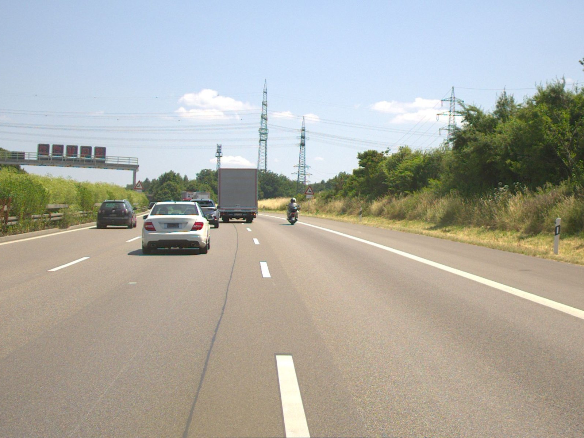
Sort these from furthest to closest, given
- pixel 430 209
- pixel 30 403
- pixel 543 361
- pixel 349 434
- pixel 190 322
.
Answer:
pixel 430 209
pixel 190 322
pixel 543 361
pixel 30 403
pixel 349 434

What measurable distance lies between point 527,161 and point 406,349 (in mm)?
51679

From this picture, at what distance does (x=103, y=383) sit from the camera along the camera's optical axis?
10390 millimetres

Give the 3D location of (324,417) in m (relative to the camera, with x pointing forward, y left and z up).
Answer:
(8.78, -0.23, -1.38)

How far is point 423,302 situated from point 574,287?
5.01 metres

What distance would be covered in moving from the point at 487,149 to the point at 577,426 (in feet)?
183

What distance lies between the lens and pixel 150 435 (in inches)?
317

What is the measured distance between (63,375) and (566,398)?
166 inches

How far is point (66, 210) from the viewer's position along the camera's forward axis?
61.9 meters

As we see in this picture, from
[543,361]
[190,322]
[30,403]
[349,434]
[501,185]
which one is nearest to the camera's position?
[349,434]

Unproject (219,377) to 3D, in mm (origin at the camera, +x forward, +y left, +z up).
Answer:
(10695, 622, -1342)

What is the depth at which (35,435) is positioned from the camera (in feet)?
26.4

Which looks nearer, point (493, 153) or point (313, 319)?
point (313, 319)

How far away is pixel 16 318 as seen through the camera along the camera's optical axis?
15775 millimetres

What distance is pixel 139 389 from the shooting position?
1003cm

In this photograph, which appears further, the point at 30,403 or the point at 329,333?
the point at 329,333

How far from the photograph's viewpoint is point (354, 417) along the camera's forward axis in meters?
8.83

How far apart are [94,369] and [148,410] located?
2269mm

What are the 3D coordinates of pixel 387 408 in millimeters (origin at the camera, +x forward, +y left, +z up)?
(9144, -694, -1374)

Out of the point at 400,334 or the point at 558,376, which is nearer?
the point at 558,376

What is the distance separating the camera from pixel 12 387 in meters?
9.97

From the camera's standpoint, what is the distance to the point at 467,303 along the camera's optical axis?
732 inches

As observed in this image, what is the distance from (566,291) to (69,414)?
13.8m
